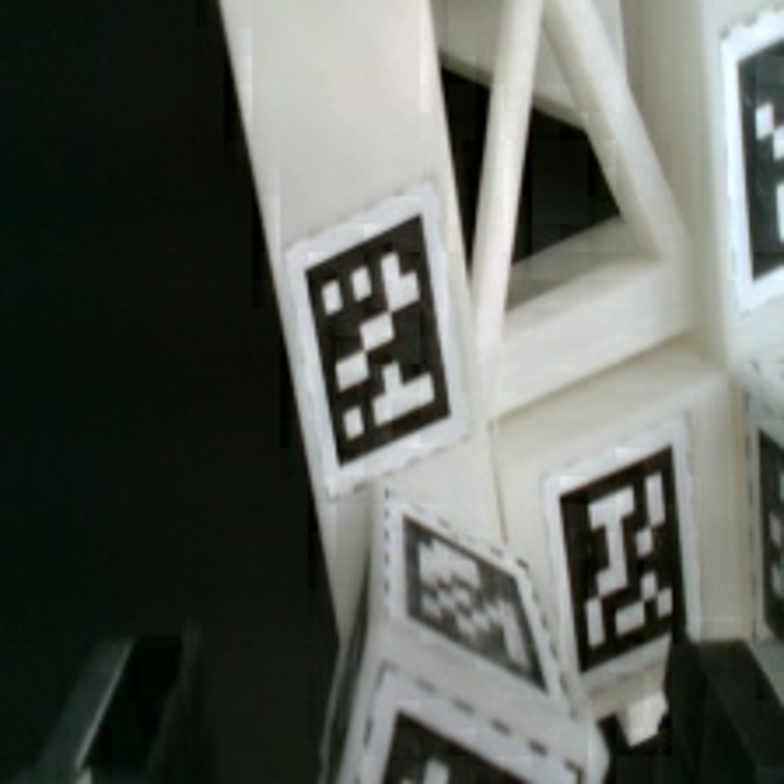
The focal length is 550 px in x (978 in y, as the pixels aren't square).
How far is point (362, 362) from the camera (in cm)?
9.0
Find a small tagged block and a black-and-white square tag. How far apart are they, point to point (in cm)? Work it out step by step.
Small tagged block: pixel (449, 670), depth: about 6.5 cm
Black-and-white square tag: pixel (372, 292), depth: about 8.8 cm
Offset across the image: about 2.9 cm
Depth offset = 8.8 - 6.5 = 2.3 cm
Straight-line distance = sqrt(offset across the image^2 + depth offset^2) = sqrt(2.9^2 + 2.3^2) = 3.7 cm
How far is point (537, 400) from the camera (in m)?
0.099
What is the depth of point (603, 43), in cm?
9.0
